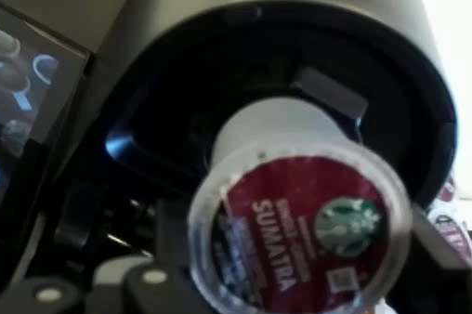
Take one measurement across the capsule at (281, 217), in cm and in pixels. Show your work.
Real size ≈ 4.7 cm
Edge pixels: (201, 183), (402, 268)
Size in pixels = √((402 - 201)² + (268 - 183)²) = 218 px
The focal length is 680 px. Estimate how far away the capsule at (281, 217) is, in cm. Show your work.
Depth = focal length × real size / size in pixels = 680 × 4.7 / 218 = 14.7 cm
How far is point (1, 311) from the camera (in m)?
0.11
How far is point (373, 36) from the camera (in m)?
0.20
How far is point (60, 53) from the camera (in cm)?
31.4
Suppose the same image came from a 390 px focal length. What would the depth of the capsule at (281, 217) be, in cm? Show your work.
Depth = focal length × real size / size in pixels = 390 × 4.7 / 218 = 8.4 cm
